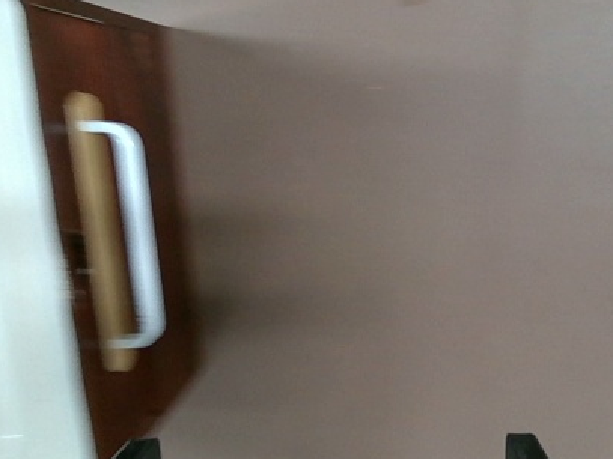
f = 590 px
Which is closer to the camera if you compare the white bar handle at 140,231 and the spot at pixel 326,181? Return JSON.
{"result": "white bar handle at 140,231"}
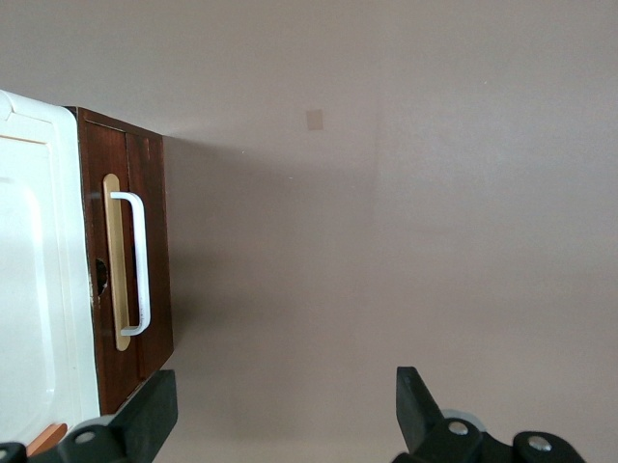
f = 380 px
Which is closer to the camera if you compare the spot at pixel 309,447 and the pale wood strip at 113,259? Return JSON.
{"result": "pale wood strip at 113,259"}
